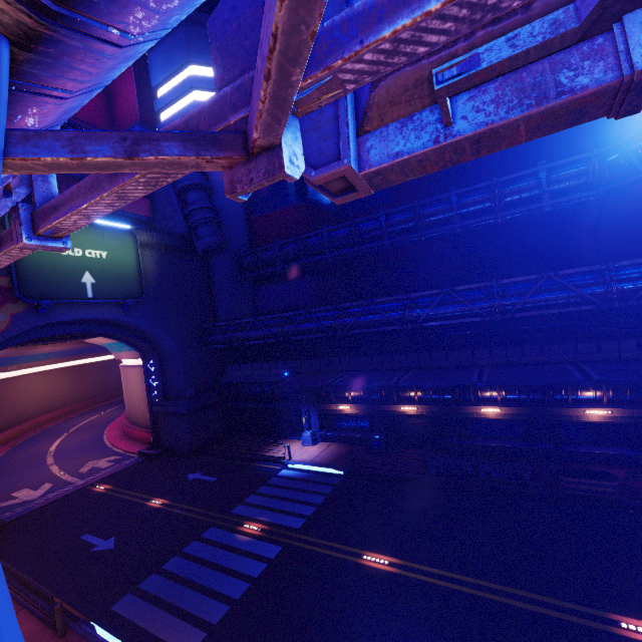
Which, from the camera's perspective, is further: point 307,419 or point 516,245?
point 516,245

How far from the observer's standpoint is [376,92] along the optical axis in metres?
1.90

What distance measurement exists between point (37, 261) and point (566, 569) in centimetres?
2963

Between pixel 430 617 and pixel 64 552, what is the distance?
1757 centimetres

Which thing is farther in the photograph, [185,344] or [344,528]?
[185,344]

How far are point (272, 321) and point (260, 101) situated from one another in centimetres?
2613

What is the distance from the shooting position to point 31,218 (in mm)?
2754

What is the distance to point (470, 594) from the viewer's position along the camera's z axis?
10.9 meters

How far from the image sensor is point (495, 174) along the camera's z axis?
120 ft

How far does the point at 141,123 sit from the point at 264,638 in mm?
40798

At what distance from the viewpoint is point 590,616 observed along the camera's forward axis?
9664 mm

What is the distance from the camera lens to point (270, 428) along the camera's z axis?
28.9 meters

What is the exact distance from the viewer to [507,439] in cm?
1997

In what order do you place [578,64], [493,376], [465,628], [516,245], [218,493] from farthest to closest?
[516,245] → [218,493] → [493,376] → [465,628] → [578,64]

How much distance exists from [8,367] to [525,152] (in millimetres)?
69967

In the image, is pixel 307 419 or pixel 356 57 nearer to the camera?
pixel 356 57

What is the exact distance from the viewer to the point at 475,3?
1.14 meters

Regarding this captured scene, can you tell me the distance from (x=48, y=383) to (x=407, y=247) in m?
56.0

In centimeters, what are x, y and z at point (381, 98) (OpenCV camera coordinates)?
(36, -132, 190)

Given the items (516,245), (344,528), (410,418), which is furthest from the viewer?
(516,245)

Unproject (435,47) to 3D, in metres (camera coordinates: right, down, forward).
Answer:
(0.47, -1.12, 1.31)

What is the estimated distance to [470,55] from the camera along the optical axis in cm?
146

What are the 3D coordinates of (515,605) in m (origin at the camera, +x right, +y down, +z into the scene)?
(6.24, 9.14, 10.31)
